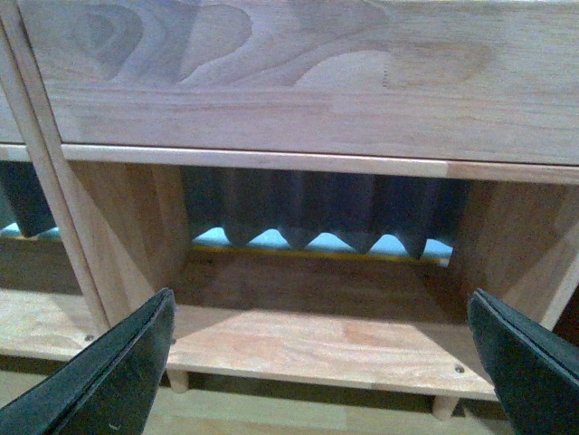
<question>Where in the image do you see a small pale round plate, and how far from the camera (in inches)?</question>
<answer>Small pale round plate not found</answer>
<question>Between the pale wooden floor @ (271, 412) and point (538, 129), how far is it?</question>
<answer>23.0 inches</answer>
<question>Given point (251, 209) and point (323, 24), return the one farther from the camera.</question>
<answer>Point (251, 209)</answer>
